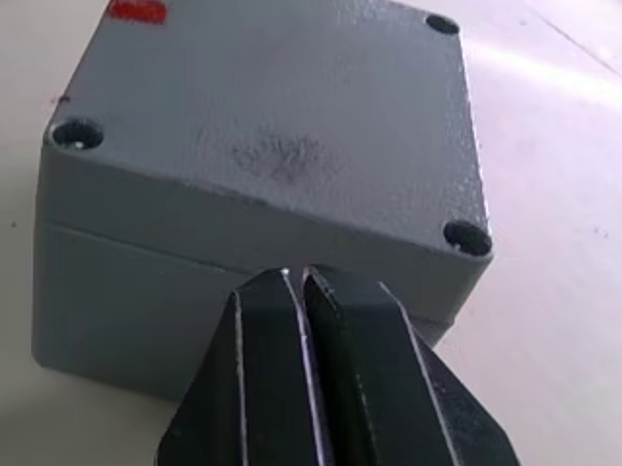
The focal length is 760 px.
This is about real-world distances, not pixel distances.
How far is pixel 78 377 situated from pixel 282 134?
5.8 centimetres

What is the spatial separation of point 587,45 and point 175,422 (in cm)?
29.7

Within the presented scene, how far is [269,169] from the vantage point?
4.29 inches

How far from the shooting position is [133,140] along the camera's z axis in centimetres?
10.6

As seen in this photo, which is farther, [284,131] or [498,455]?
[284,131]

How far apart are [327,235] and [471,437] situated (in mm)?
44

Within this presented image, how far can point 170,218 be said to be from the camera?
108 mm

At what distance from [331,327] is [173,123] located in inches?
1.63

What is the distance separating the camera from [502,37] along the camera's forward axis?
0.30m

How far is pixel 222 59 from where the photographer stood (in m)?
0.13

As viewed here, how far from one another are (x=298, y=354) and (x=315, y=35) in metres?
0.08

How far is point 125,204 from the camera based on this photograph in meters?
0.11

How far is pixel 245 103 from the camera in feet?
0.39

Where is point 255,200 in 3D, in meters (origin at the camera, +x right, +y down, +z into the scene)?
(-0.008, -0.004, 0.103)

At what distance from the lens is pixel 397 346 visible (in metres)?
0.08

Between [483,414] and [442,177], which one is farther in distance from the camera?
[442,177]

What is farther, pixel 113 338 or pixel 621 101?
pixel 621 101

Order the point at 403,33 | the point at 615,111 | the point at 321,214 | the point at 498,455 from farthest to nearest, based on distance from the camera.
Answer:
the point at 615,111
the point at 403,33
the point at 321,214
the point at 498,455

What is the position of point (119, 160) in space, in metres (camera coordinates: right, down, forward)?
(-0.026, -0.010, 0.103)

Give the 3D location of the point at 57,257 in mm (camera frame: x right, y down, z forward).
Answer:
(-40, 4, 116)

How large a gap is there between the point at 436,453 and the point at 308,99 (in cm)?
7.5

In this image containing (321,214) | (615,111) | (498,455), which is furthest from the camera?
(615,111)

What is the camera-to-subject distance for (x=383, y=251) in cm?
10.7
